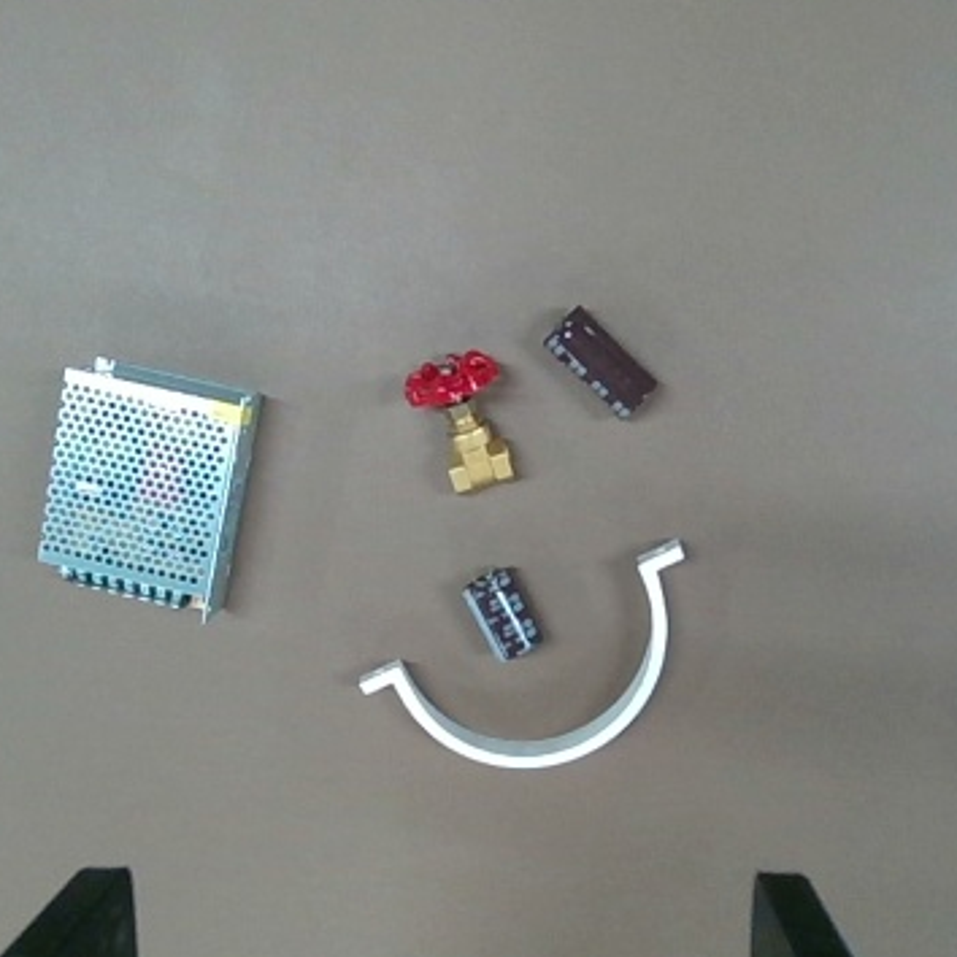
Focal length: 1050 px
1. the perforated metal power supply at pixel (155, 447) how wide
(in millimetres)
104 millimetres
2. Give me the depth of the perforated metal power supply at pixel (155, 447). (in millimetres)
571 millimetres
